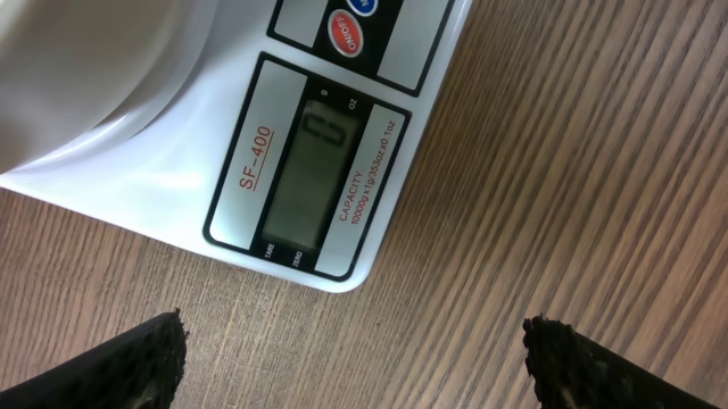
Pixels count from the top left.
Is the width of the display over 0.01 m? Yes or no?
yes
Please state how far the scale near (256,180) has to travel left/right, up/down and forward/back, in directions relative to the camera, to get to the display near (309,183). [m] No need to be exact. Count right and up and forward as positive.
0.02, 0.00, 0.00
